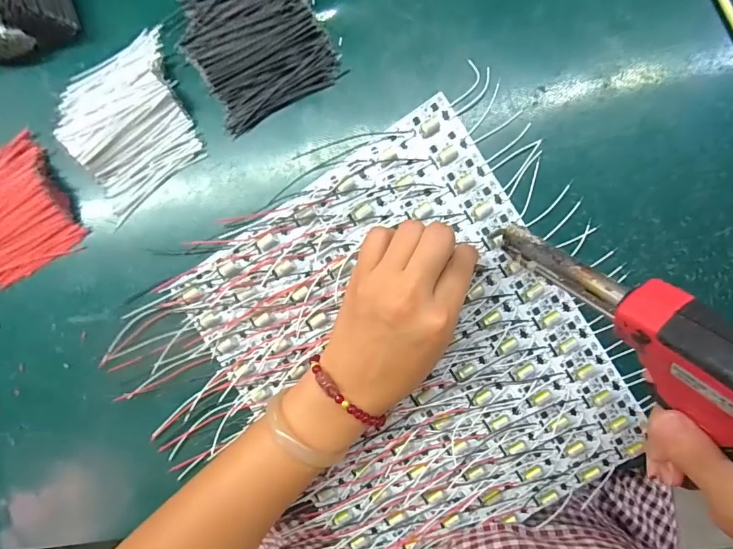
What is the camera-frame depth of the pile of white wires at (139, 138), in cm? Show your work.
Opposite edges: (88, 69), (165, 183)
Actual span parallel to the image plane: about 9.8 cm
Span in the image = sqrt((165 - 88)^2 + (183 - 69)^2) = 138 px
Focal length: about 430 px
Distance from the camera = focal length * actual span / span in the image = 430 * 9.8 / 138 = 30.5 cm
